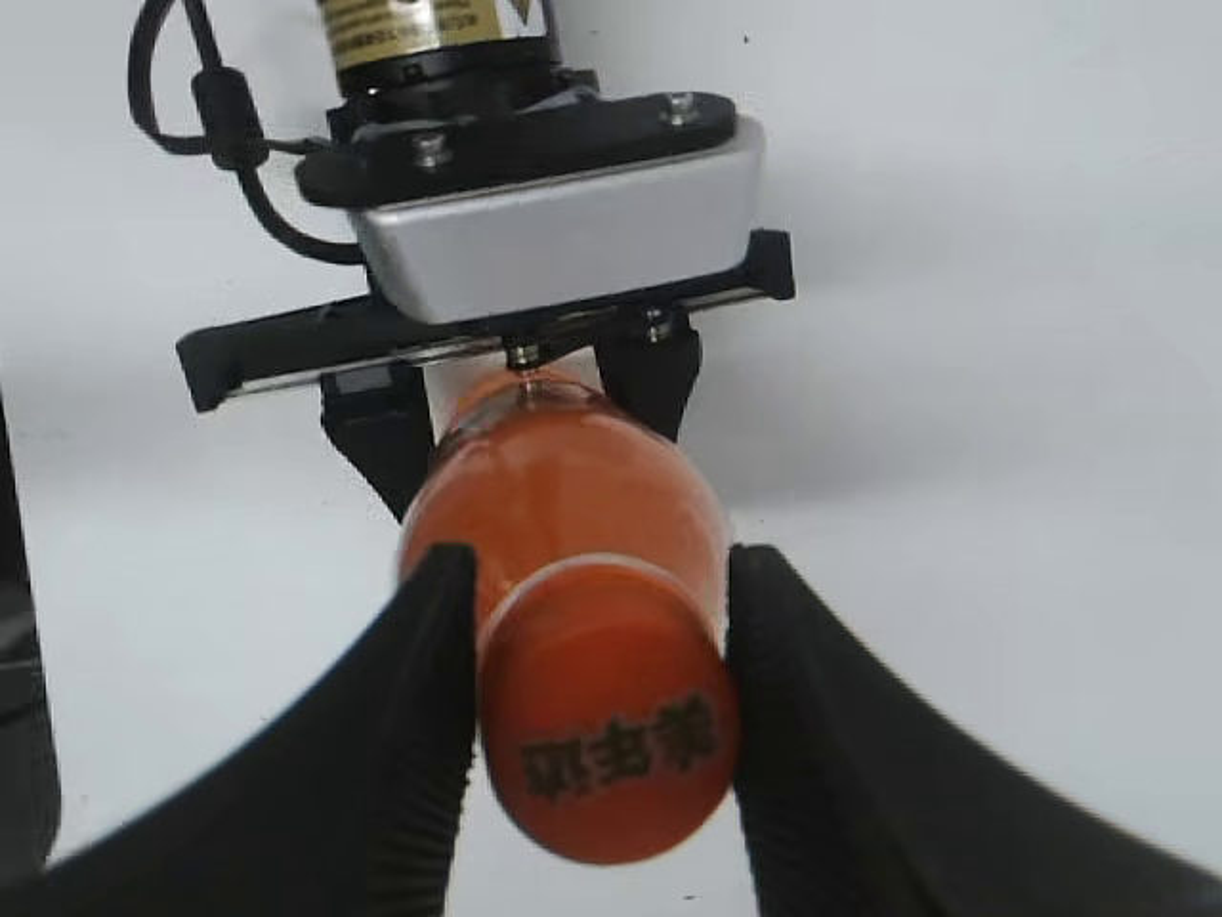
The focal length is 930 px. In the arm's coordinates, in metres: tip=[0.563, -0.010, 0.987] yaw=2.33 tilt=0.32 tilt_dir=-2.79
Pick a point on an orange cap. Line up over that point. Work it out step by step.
Orange cap: pixel (610, 736)
Spot straight below the gripper: (606, 621)
Offset right in the image ≈ -0.003 m
Offset up in the image ≈ -0.006 m
Image right, in the arm's axes = (cos(yaw), sin(yaw)) = (cos(2.33), sin(2.33)) = (-0.688, 0.725)
Image up, in the arm's axes = (-sin(yaw), cos(yaw)) = (-0.725, -0.688)
Move = offset right × image right + offset up × image up = -0.003 × (-0.688, 0.725) + (-0.006) × (-0.725, -0.688) = (0.006, 0.002) m
Target = tip + move = (0.563, -0.010) + (0.006, 0.002) = (0.569, -0.008) m
Length of the move = √(0.006² + 0.002²) = 0.006 m
Lined up before moving (within 0.02 m)? 0.006 < 0.02, so yes
